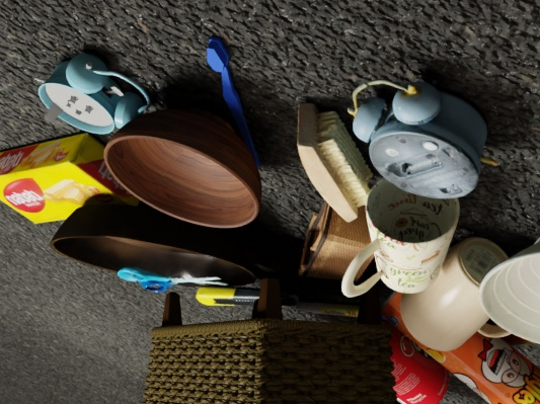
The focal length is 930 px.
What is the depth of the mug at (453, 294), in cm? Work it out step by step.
Edge pixels: (413, 339), (504, 253)
Actual size across the line of sight: about 12.3 cm
Size in pixels = sqrt((504 - 413)^2 + (339 - 253)^2) = 125 px
Depth = focal length * actual size / size in pixels = 930 * 12.3 / 125 = 91.5 cm
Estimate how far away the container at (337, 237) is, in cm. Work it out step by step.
Edge pixels: (323, 202), (323, 279)
Actual size across the line of sight: about 7.6 cm
Size in pixels = 279 - 202 = 77 px
Depth = focal length * actual size / size in pixels = 930 * 7.6 / 77 = 91.8 cm
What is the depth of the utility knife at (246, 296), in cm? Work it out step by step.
Edge pixels: (194, 295), (295, 296)
Actual size across the line of sight: about 13.1 cm
Size in pixels = sqrt((295 - 194)^2 + (296 - 295)^2) = 101 px
Depth = focal length * actual size / size in pixels = 930 * 13.1 / 101 = 120.6 cm
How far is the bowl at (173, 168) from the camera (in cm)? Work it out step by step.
Edge pixels: (106, 146), (262, 193)
Actual size across the line of sight: about 15.0 cm
Size in pixels = sqrt((262 - 106)^2 + (193 - 146)^2) = 163 px
Depth = focal length * actual size / size in pixels = 930 * 15.0 / 163 = 85.6 cm
